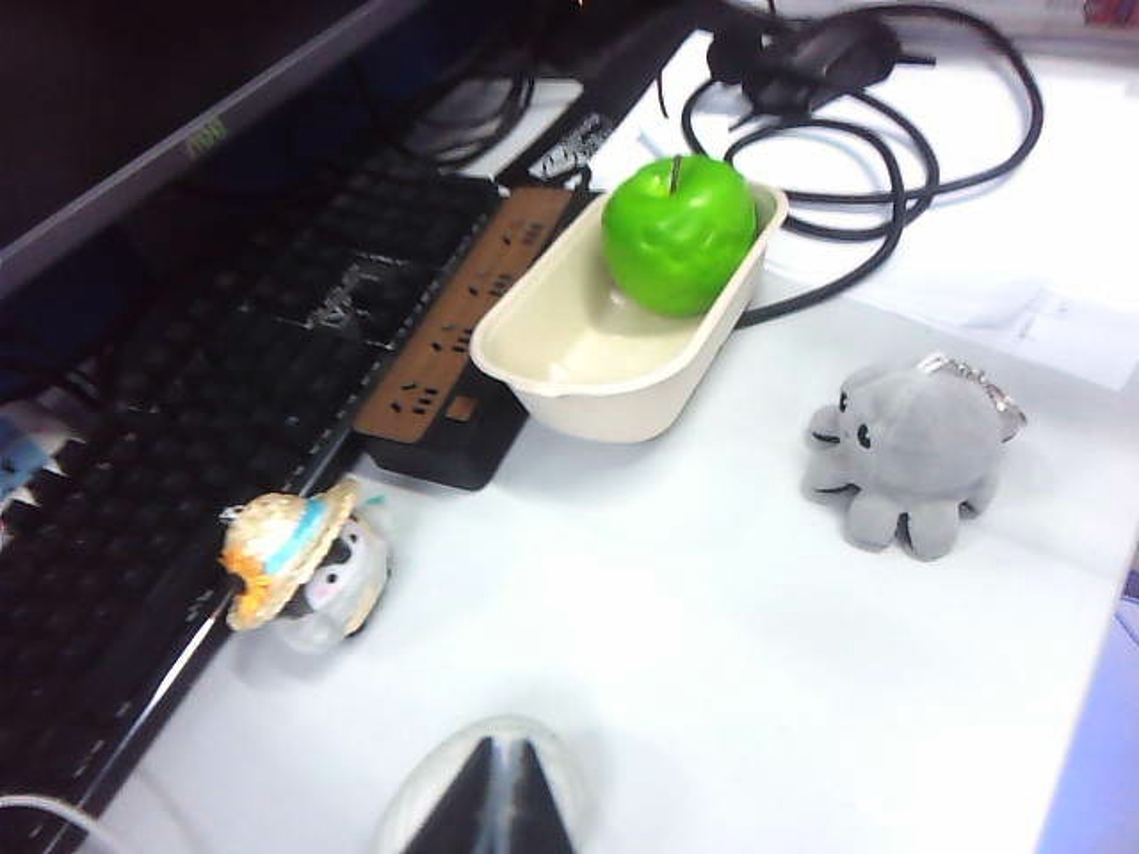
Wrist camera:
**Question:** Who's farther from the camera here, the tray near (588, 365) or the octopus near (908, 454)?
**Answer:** tray

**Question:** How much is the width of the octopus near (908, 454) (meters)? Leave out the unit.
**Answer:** 0.073

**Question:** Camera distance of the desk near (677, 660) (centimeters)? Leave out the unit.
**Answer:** 32.2

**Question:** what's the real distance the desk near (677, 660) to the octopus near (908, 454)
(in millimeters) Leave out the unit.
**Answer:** 121

